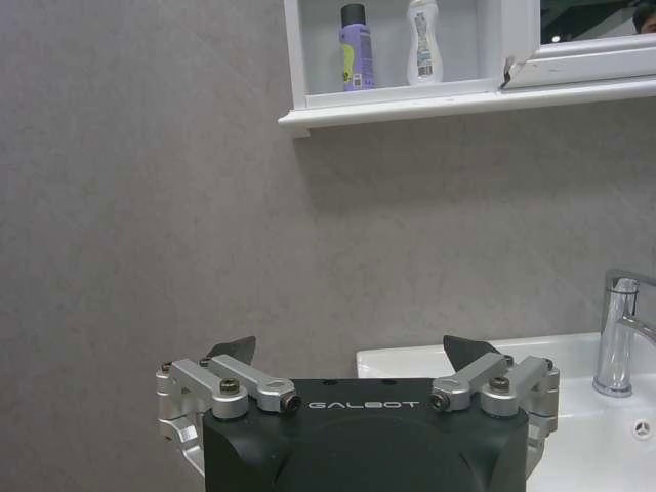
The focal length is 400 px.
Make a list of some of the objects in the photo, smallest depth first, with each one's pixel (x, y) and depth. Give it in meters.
- white wall cabinet: [494, 57]; 0.545 m
- white plastic bottle: [424, 64]; 0.549 m
- purple bottle: [355, 34]; 0.550 m
- white sink: [601, 443]; 0.570 m
- chrome faucet: [620, 323]; 0.584 m

